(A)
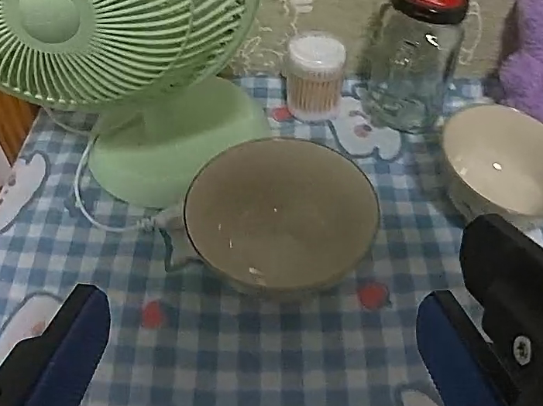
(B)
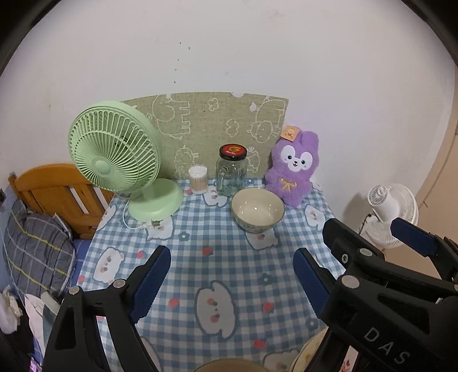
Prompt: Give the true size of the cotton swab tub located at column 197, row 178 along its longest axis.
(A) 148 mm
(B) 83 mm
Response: (B)

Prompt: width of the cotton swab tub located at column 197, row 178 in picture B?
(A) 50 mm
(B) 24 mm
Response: (A)

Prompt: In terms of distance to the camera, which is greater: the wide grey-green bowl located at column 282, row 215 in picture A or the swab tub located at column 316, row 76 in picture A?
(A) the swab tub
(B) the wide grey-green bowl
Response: (A)

